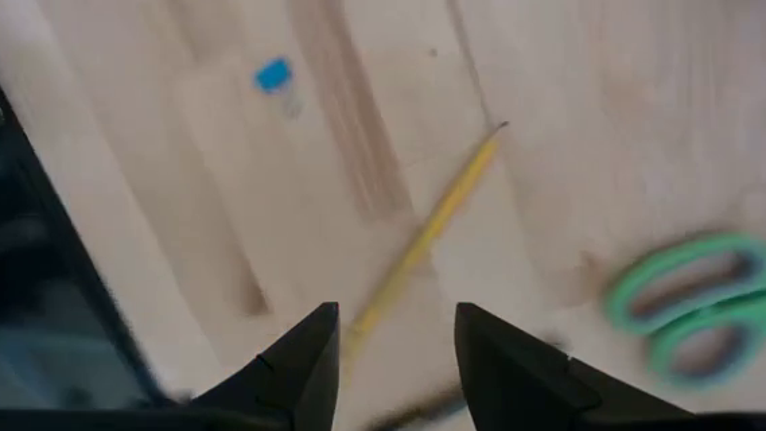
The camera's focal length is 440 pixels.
Sorting detections by x descending, would the scissors come after or before an object sitting exactly at the image centre?
Answer: before
When packing items in order from the camera's right side to its left side, would the gripper be packed before the scissors?
Answer: no
